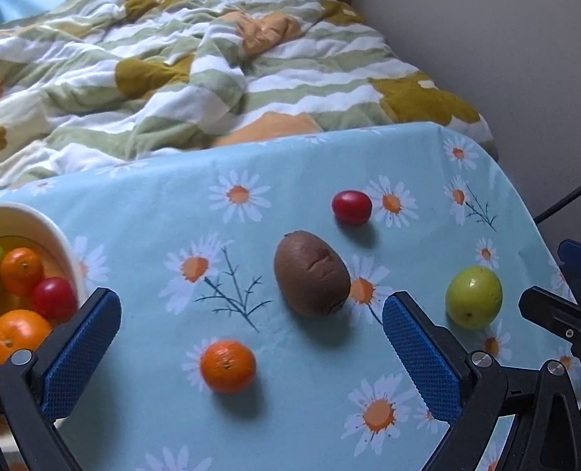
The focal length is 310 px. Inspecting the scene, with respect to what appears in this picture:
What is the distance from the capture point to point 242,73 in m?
0.605

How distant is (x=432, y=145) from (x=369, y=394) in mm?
292

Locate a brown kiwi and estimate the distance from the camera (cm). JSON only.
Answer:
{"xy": [311, 273], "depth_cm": 20.8}

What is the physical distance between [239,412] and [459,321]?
188 millimetres

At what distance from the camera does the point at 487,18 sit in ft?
1.865

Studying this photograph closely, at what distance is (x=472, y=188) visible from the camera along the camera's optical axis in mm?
331

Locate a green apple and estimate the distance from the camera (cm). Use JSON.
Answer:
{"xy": [473, 297], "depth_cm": 21.5}

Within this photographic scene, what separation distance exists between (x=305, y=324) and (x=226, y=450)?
11.0 centimetres

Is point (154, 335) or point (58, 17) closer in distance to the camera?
point (154, 335)

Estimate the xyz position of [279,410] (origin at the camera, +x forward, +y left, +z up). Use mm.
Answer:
(194, 4, -123)

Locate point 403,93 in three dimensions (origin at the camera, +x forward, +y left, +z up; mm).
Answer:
(562, -239, 281)

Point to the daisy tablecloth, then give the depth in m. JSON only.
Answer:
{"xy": [165, 217], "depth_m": 0.241}

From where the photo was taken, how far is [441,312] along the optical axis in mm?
251

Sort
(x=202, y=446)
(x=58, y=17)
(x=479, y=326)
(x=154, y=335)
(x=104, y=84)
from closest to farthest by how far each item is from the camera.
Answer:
(x=202, y=446) → (x=154, y=335) → (x=479, y=326) → (x=104, y=84) → (x=58, y=17)

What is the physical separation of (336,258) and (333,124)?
15.16 inches

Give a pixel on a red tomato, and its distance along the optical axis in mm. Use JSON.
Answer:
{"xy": [352, 207], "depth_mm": 257}

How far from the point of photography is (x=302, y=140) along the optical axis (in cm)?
31.2

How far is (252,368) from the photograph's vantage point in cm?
18.2

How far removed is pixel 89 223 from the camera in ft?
0.731

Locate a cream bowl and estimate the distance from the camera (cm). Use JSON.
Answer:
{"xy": [58, 238], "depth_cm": 17.6}

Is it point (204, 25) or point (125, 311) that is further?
point (204, 25)

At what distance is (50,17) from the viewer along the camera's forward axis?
1.928 ft
